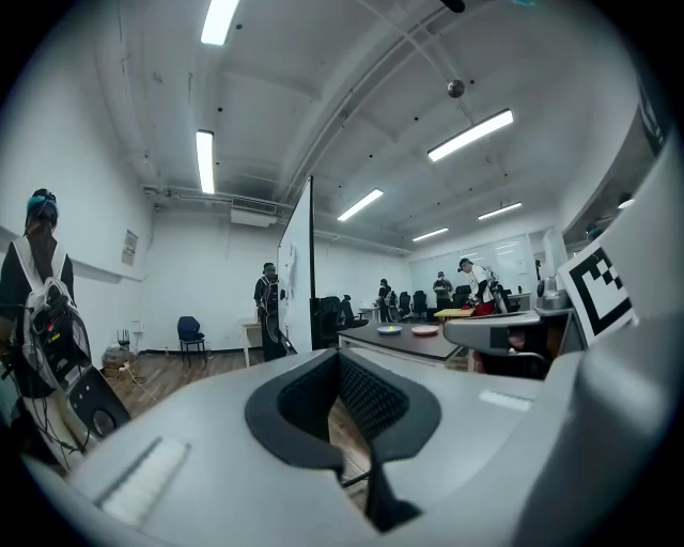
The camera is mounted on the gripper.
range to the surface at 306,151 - 2.21 m
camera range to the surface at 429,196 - 3.77 m
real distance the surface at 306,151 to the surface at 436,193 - 3.42 m
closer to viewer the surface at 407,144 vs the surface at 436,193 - The surface at 407,144
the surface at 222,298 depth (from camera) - 2.85 m
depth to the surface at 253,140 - 1.85 m
